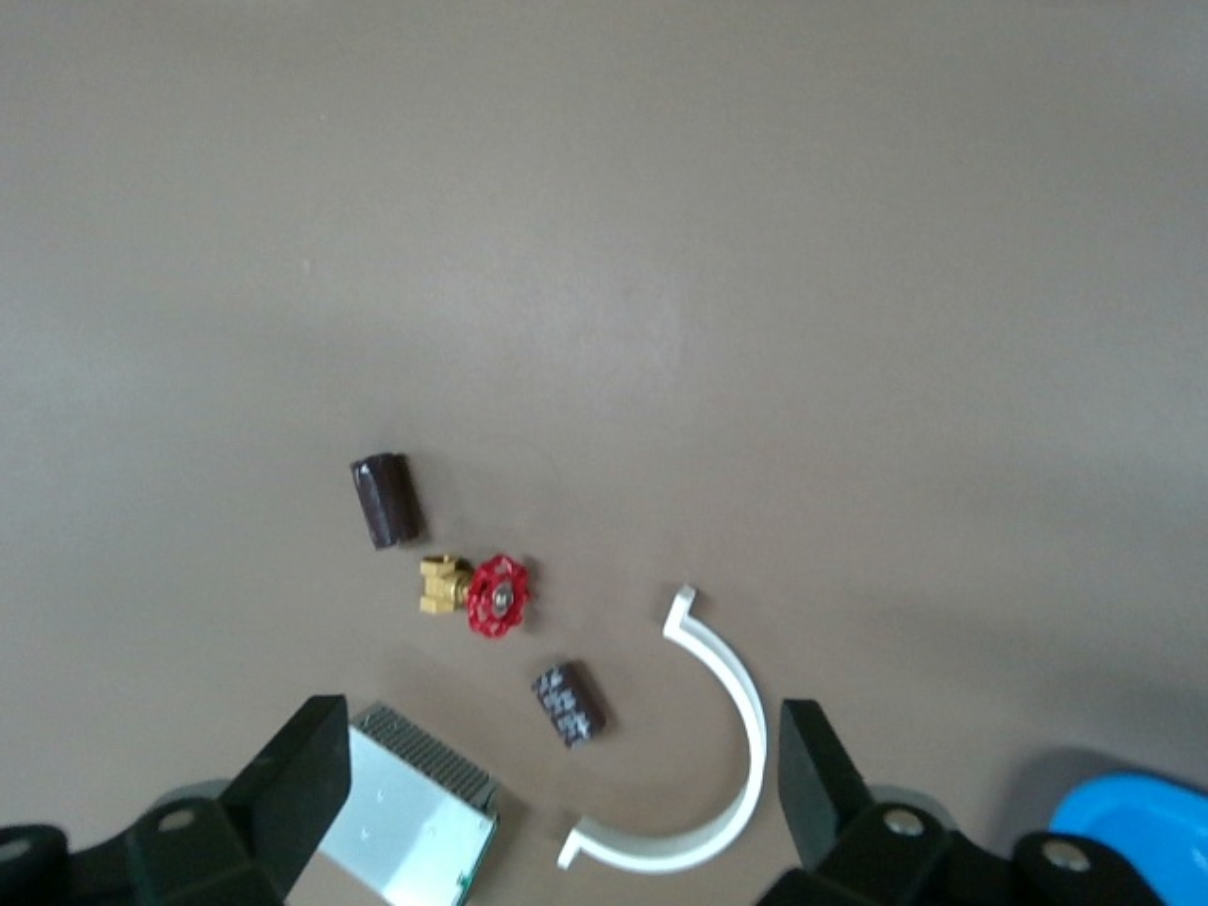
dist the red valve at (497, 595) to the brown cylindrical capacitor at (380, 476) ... 11.5 centimetres
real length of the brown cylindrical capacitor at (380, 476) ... 6.0 centimetres
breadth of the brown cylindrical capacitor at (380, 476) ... 3.7 centimetres
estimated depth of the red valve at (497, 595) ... 44.6 centimetres
